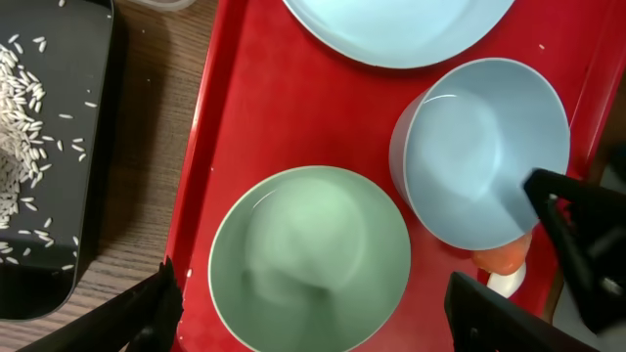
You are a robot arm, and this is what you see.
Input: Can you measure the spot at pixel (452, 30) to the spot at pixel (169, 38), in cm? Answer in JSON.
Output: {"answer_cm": 19}
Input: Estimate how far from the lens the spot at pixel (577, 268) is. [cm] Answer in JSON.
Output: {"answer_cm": 16}
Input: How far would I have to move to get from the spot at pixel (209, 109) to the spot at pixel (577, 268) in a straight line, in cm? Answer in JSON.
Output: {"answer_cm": 22}
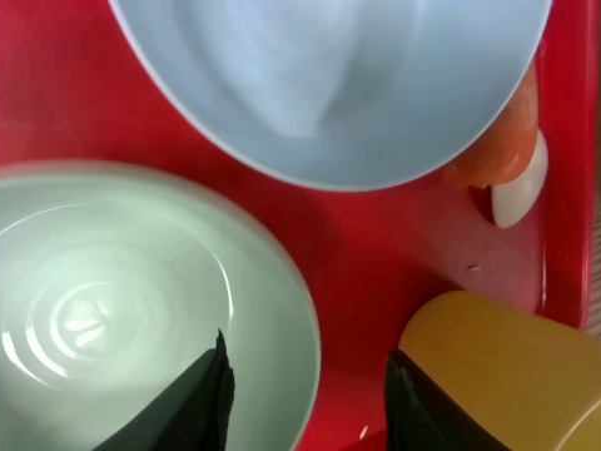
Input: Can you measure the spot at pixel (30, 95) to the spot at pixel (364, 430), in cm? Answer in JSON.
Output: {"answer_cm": 19}
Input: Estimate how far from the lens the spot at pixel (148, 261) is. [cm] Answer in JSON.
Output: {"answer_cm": 14}
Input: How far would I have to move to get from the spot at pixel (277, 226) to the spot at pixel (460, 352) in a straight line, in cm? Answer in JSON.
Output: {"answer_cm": 8}
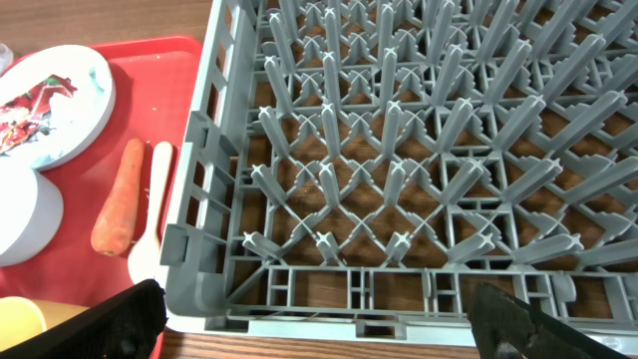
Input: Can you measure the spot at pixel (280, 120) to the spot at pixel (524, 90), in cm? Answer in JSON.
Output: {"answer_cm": 25}
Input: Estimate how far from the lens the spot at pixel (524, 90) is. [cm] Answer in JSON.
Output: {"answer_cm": 33}
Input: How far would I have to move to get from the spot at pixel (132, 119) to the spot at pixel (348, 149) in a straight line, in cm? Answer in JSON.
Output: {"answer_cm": 27}
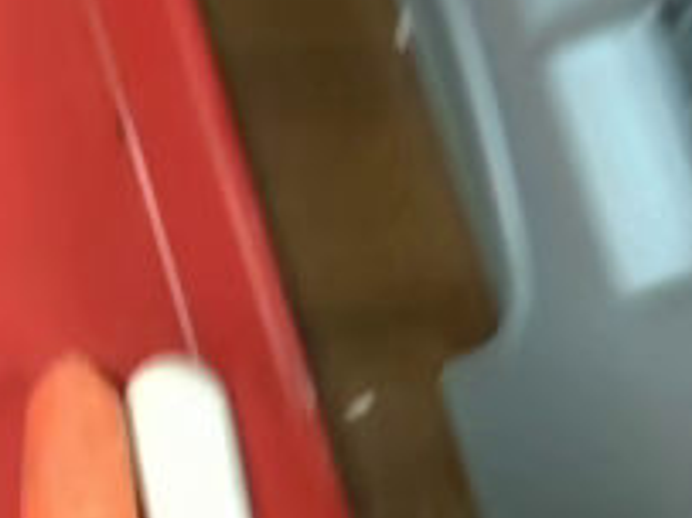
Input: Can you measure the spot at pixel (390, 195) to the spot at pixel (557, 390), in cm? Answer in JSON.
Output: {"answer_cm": 6}
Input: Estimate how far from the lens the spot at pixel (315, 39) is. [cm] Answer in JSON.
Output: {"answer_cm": 25}
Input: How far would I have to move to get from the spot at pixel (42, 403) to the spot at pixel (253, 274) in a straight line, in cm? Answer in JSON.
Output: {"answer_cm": 5}
